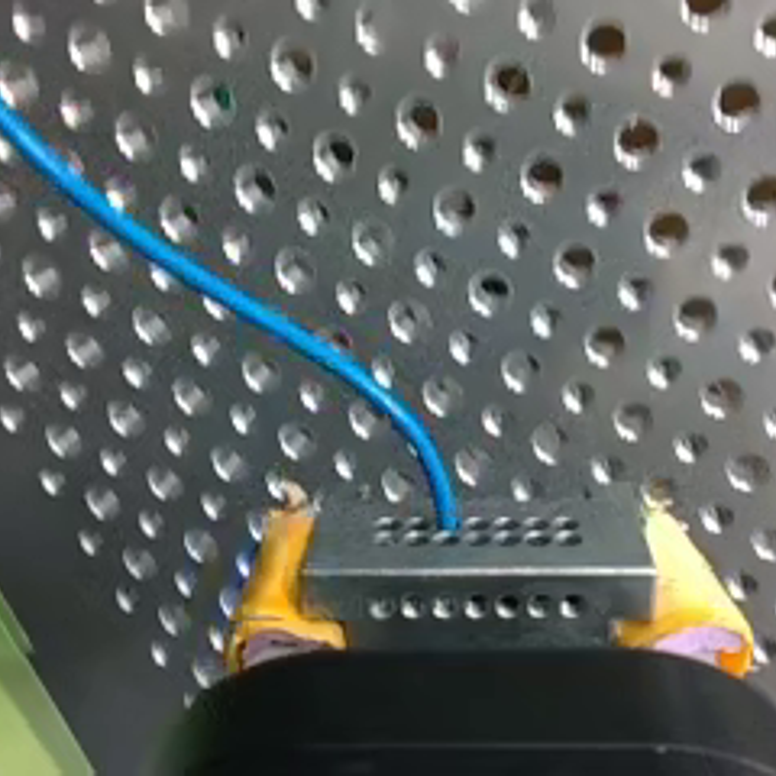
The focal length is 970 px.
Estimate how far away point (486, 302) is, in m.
0.219
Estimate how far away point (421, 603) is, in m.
0.110
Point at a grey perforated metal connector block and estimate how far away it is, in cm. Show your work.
Pixel: (525, 580)
Edge pixels: (304, 578), (650, 565)
Apparent span = sqrt((650 - 304)^2 + (578 - 565)^2) = 346 px
True span ≈ 3.9 cm
Depth = focal length * true span / apparent span = 970 * 3.9 / 346 = 10.9 cm
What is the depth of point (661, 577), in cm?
11.7
